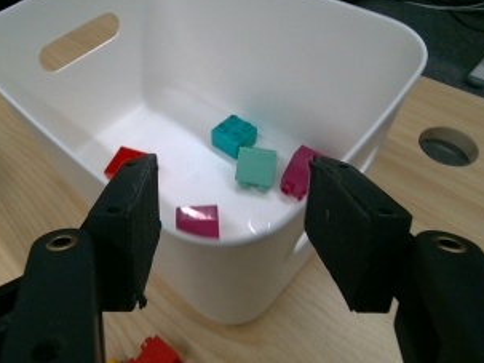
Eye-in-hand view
Question: Before I do anything, I need to know how wide the teal block located at x=256, y=162 is.
Answer: 3.1 centimeters.

